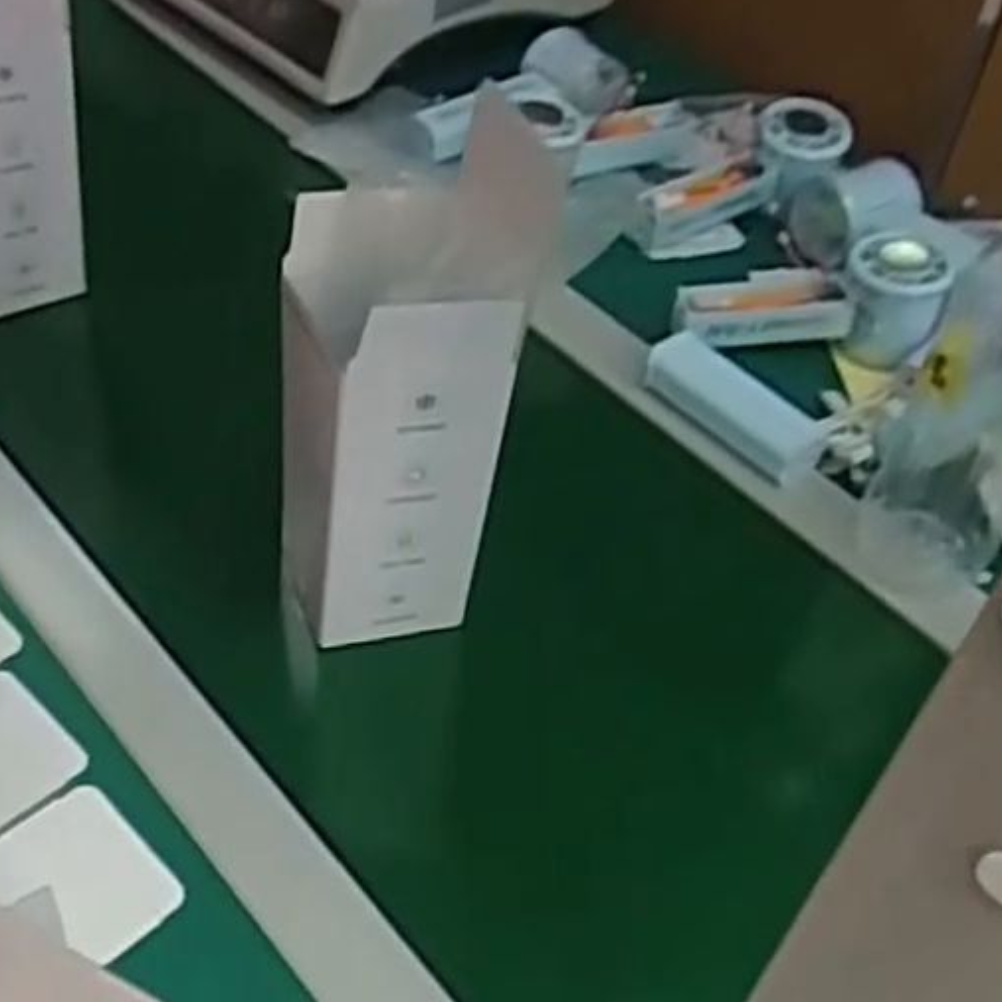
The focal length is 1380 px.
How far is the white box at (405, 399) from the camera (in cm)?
58.9
